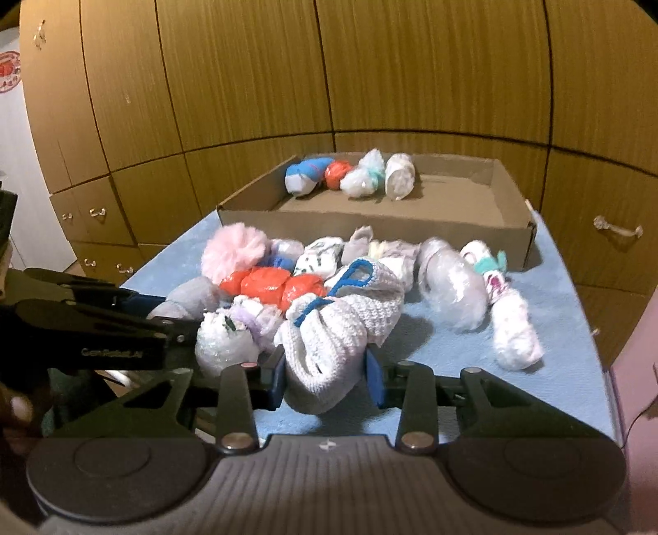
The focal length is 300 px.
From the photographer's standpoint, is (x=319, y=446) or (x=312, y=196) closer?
(x=319, y=446)

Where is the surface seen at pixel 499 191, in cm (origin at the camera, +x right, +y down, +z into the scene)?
(23.8, -10.4, 33.9)

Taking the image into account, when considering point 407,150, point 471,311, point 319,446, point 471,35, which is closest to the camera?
point 319,446

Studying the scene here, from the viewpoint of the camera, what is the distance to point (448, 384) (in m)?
0.08

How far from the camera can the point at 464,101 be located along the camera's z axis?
0.35m

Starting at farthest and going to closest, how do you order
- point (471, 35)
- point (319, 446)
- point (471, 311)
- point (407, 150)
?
point (407, 150) → point (471, 35) → point (471, 311) → point (319, 446)

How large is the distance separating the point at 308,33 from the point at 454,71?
23.0 cm

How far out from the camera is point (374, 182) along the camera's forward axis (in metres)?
0.39

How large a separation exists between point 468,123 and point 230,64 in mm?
415

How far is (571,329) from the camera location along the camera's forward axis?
0.17 metres

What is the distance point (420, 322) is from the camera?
21.0 centimetres

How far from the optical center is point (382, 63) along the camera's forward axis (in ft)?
1.18

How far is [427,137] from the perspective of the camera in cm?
40.9

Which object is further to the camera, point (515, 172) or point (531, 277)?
point (515, 172)

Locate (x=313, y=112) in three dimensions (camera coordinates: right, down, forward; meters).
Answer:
(-0.011, -0.259, 0.444)

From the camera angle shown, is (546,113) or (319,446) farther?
(546,113)

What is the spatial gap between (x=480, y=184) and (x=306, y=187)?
265 millimetres

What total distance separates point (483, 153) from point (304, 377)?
432 millimetres

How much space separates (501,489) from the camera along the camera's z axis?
0.110ft

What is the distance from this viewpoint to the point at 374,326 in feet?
0.47

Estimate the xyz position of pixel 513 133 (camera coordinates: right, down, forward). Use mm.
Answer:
(290, -205, 346)

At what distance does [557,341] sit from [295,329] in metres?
0.19

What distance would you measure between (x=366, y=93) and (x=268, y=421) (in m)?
0.44
